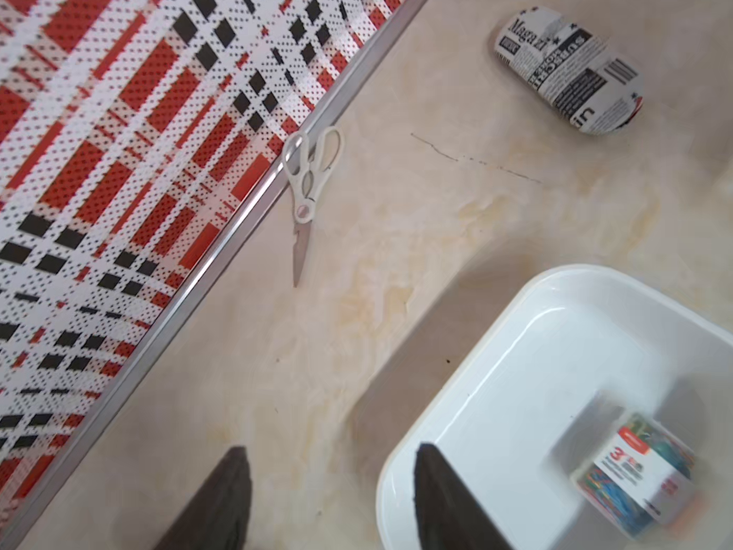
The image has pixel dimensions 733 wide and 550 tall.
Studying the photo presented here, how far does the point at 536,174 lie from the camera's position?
362 mm

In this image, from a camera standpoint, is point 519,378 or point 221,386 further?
point 221,386

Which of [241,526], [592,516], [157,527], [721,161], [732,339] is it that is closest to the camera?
[241,526]

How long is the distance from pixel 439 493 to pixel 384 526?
8.05 inches

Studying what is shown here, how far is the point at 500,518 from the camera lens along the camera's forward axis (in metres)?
0.289

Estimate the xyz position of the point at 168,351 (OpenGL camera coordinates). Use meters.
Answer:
(-0.246, -0.089, -0.419)

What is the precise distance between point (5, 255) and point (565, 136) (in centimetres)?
53.8

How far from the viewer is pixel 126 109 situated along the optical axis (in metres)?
0.312

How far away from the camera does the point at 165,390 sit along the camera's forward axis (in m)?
0.404

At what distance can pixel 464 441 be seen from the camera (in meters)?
0.309

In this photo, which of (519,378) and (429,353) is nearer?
(519,378)

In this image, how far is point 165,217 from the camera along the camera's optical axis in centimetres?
40.8

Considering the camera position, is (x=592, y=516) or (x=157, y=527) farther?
(x=157, y=527)

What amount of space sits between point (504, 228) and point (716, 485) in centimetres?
21.4

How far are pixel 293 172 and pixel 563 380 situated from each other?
34.3cm

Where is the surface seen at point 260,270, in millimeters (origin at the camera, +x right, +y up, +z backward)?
(-129, 5, -415)

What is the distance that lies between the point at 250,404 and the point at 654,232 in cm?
39.9

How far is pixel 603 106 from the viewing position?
1.091ft

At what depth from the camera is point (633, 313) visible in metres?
0.288

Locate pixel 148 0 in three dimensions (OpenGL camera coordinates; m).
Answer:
(-0.190, 0.223, -0.283)

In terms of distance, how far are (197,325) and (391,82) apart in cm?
36.9

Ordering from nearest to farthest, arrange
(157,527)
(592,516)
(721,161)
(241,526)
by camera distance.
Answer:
(241,526), (592,516), (721,161), (157,527)

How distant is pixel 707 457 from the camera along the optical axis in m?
0.258
